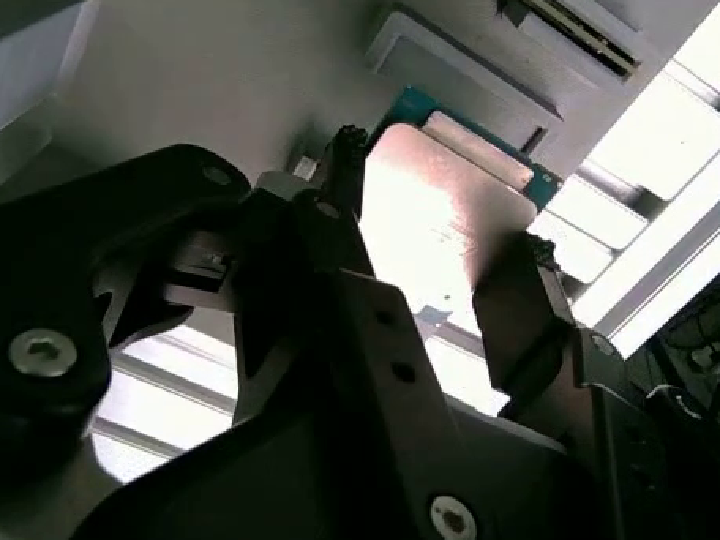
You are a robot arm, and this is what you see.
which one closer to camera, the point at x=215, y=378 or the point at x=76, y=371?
the point at x=76, y=371
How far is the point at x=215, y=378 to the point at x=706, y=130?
19.9 centimeters
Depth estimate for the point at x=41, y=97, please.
17.5 centimeters
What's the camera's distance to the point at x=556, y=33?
14.6 centimeters
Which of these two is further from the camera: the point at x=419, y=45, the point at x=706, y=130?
the point at x=706, y=130
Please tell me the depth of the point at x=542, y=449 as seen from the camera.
8.8 centimeters
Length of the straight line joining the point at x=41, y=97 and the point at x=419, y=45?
10.5 centimeters
